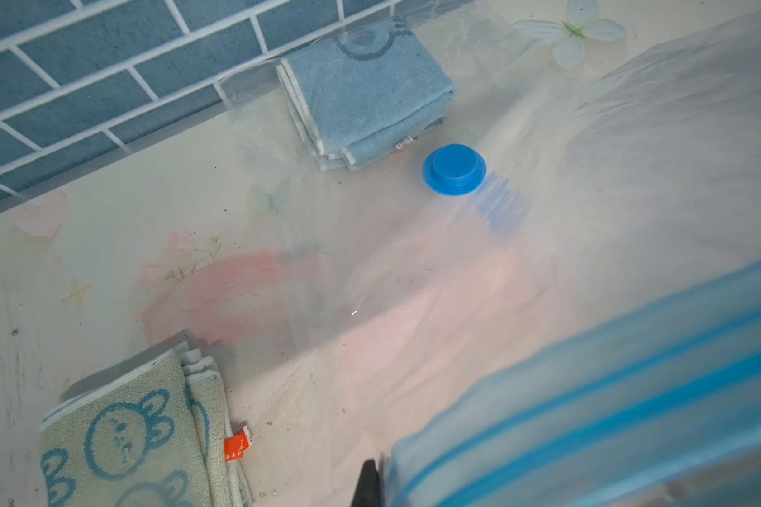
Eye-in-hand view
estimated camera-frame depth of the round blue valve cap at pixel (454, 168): 0.28 m.
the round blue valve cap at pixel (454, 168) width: 0.06 m.
